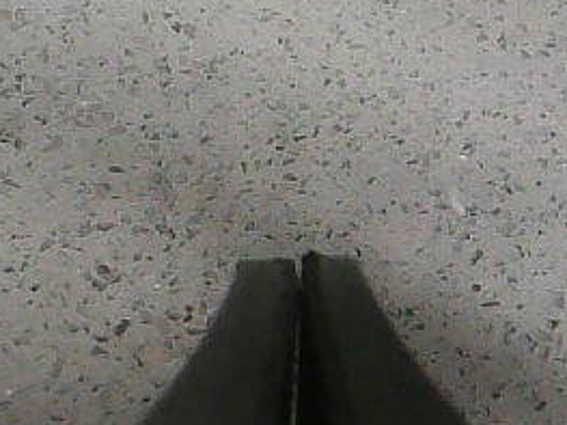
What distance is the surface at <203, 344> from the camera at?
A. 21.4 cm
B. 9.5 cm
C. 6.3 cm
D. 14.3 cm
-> B.
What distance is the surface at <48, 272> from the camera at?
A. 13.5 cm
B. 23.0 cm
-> B.
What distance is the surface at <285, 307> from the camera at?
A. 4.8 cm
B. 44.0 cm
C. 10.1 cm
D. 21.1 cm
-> C.
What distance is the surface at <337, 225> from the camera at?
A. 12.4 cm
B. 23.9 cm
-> B.
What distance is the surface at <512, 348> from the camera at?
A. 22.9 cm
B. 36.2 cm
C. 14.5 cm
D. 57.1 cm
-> A.
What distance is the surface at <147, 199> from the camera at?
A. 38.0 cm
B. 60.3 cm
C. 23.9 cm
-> C.
